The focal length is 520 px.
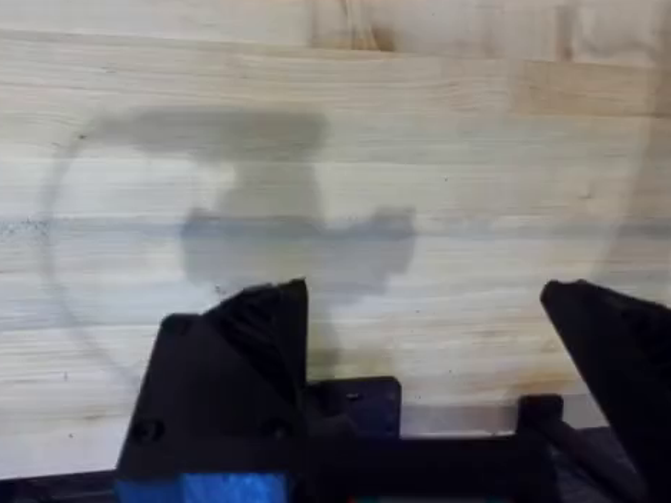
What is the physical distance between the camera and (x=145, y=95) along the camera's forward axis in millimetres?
399

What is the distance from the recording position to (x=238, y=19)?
1.329ft

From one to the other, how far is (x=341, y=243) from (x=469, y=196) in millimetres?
125

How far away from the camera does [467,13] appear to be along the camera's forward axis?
44.7 centimetres

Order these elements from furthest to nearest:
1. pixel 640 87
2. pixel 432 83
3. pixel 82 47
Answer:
pixel 640 87 → pixel 432 83 → pixel 82 47

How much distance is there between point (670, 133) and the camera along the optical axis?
51.2cm

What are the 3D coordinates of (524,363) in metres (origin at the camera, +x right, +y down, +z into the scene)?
(0.184, 0.110, 0.520)

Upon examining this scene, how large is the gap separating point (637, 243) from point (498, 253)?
147mm

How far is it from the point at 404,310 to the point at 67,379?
29.6cm

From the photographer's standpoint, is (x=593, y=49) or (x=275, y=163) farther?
(x=593, y=49)

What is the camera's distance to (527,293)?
1.663 feet

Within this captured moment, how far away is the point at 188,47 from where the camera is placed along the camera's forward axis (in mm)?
401

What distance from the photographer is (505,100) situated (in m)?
0.469

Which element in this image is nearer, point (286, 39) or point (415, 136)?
point (286, 39)

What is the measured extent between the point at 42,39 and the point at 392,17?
0.272 meters

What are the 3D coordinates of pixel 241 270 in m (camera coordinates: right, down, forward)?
(-0.081, 0.016, 0.440)

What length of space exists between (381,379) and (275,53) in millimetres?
299

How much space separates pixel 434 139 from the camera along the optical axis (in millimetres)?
459

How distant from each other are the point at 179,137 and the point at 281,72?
0.097m

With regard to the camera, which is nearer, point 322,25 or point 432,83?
point 322,25

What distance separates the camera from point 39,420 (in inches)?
16.64

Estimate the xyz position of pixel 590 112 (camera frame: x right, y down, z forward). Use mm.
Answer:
(231, -127, 489)

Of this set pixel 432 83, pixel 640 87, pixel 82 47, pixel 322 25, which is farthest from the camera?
pixel 640 87
